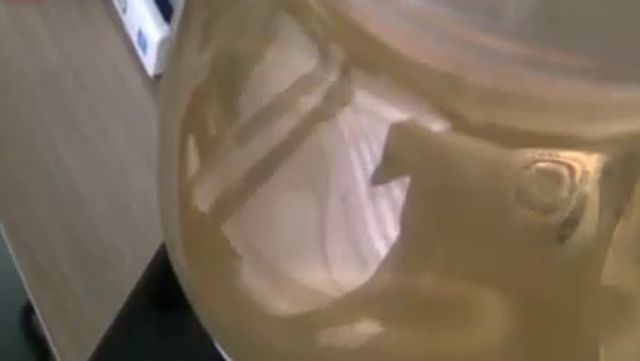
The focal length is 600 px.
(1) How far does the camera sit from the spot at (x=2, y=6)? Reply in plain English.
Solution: The spot at (x=2, y=6) has a depth from the camera of 51.0 cm.
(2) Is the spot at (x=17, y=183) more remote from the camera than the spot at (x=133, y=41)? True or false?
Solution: False.
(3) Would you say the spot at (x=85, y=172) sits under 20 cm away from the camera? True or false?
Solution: False.
